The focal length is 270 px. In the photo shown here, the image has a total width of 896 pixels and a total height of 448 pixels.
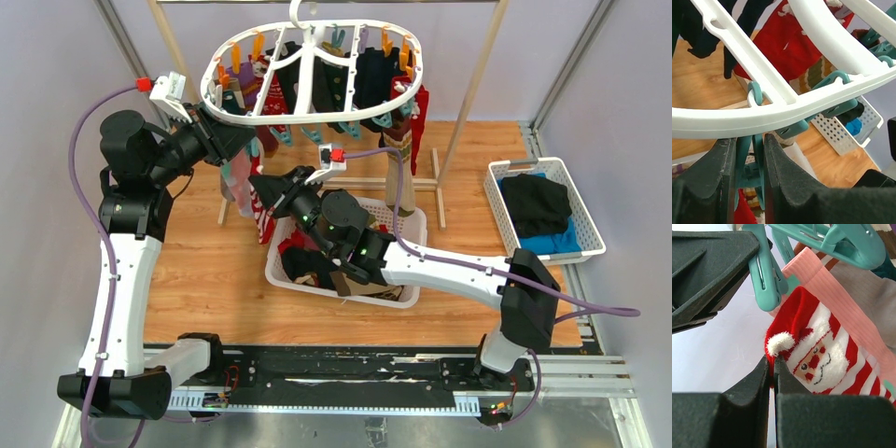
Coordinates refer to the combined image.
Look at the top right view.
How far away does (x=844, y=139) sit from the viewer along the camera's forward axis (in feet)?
2.629

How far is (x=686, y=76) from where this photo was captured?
0.680 m

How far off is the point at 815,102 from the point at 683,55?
0.656 metres

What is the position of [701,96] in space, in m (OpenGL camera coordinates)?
(-0.212, 0.040, -0.673)

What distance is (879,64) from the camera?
0.633 feet

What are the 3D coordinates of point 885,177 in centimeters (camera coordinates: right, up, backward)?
(7.9, -5.2, -22.9)

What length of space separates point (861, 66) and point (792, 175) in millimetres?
122

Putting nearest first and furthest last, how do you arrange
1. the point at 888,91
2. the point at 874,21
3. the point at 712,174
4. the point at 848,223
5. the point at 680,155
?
1. the point at 848,223
2. the point at 712,174
3. the point at 874,21
4. the point at 680,155
5. the point at 888,91

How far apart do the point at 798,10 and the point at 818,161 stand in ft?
2.032

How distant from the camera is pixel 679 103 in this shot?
0.626 metres

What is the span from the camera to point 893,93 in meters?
0.897

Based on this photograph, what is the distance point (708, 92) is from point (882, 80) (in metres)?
0.567

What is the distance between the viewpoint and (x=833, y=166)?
804 mm

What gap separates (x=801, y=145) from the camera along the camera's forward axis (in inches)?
30.60

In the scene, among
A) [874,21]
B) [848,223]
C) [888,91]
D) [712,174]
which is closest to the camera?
[848,223]

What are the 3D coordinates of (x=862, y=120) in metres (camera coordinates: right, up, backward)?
(0.262, -0.029, -0.959)

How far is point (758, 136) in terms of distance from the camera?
0.425ft

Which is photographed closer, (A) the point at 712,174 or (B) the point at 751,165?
(A) the point at 712,174

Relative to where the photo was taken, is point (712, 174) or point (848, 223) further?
point (712, 174)

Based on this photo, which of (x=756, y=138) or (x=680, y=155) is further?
(x=680, y=155)

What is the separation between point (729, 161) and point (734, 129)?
24 millimetres

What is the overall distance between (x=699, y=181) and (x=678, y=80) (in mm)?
635

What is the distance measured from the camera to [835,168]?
0.802m
